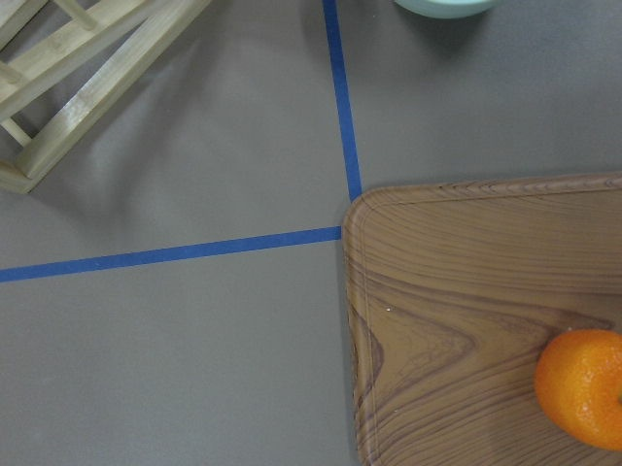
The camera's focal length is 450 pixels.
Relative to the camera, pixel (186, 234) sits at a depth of 34 cm.
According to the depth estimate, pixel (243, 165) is 34 cm from the camera.
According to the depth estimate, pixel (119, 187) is 34 cm from the camera.
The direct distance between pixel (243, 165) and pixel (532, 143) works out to 21 cm.
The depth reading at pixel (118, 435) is 33 cm.
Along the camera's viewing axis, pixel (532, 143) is 33 cm out.
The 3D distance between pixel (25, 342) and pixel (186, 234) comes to 15 cm.
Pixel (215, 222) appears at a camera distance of 34 cm.
